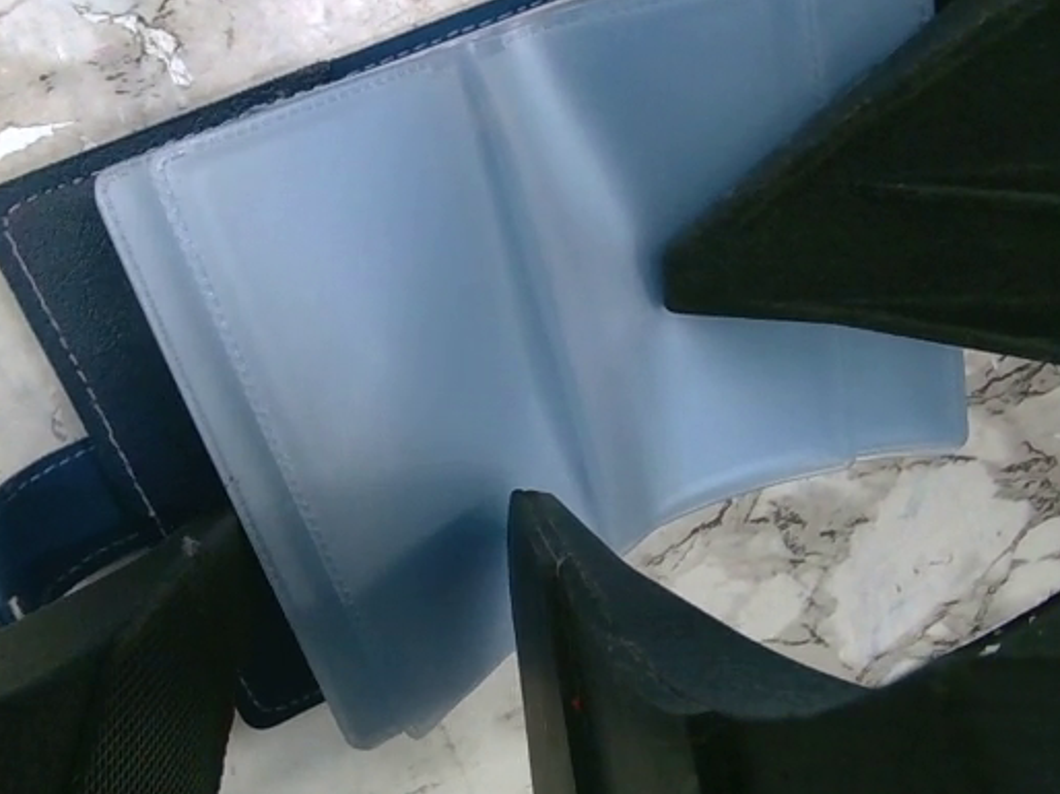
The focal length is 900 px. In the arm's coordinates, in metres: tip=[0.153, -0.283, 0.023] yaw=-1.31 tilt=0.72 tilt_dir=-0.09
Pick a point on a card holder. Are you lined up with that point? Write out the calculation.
Card holder: at (390, 242)
Going straight down, the gripper lands at: (383, 510)
Error right in the picture ≈ 0.002 m
Error up in the picture ≈ 0.044 m
Picture right, in the arm's axes = (cos(yaw), sin(yaw)) = (cos(-1.31), sin(-1.31)) = (0.258, -0.966)
Picture up, in the arm's axes = (-sin(yaw), cos(yaw)) = (0.966, 0.258)
Move = error right × picture right + error up × picture up = 0.002 × (0.258, -0.966) + 0.044 × (0.966, 0.258) = (0.043, 0.009) m
New position = tip + move = (0.153, -0.283) + (0.043, 0.009) = (0.196, -0.274) m
Distance to move = √(0.043² + 0.009²) = 0.044 m
Lined up (within 0.02 m)? 0.044 ≥ 0.02, so no
